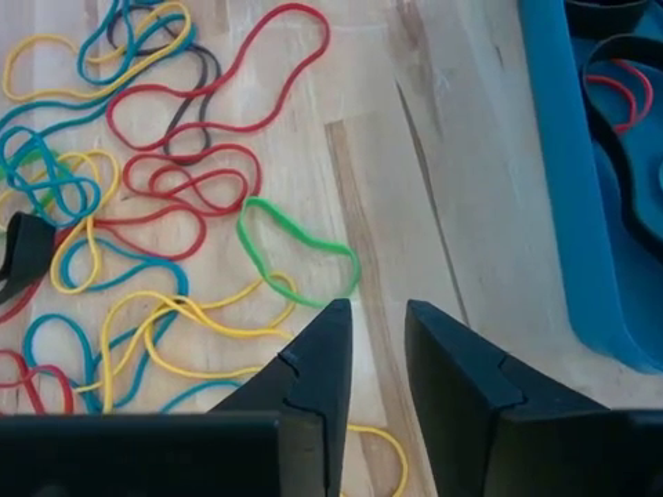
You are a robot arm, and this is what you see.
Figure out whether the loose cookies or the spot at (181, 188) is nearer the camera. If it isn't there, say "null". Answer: null
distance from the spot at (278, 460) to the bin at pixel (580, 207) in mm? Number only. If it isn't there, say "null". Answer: 156
